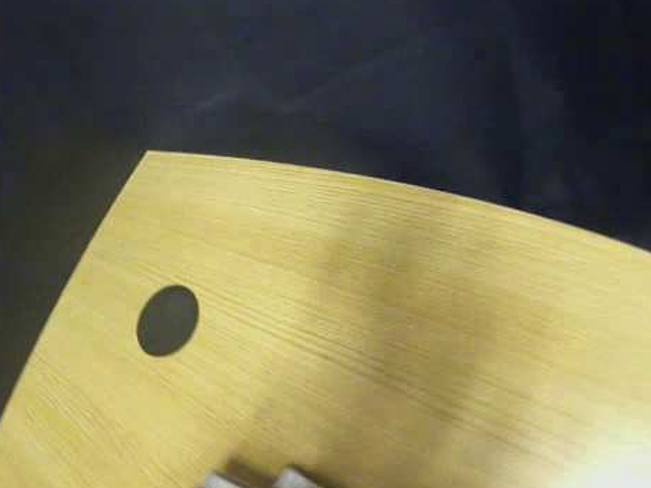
- Seen from the camera, which is farther off, the table at (430, 347) or point (10, 334)?
- point (10, 334)
- Please determine how far apart the table at (430, 347) and point (288, 18) are.
- 367 mm
- From the camera, how far is point (288, 18)?
- 398 mm
- Measure point (337, 7) to point (10, 334), straight line.
- 468 mm
